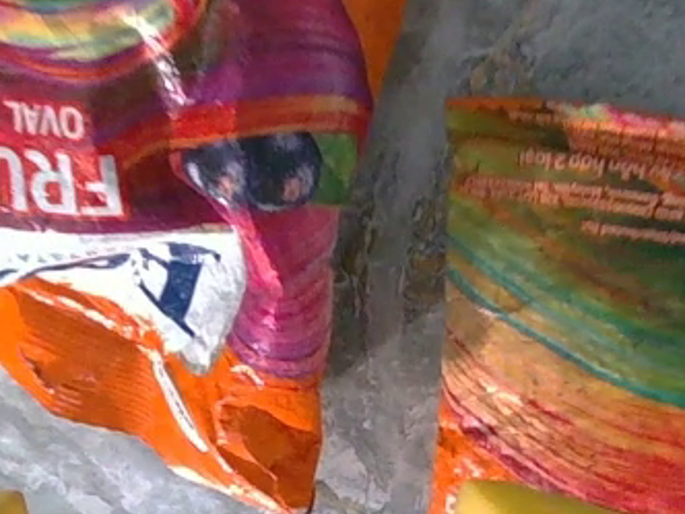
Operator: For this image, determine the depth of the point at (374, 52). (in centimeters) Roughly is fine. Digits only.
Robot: 12
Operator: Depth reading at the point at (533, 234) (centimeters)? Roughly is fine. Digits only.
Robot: 13
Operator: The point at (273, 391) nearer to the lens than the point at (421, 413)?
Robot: Yes.
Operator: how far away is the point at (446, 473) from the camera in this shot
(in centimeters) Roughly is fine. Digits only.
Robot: 14
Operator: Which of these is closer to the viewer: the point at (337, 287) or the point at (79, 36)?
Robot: point at (79, 36)
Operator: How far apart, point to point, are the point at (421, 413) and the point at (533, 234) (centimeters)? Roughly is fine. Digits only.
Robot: 5
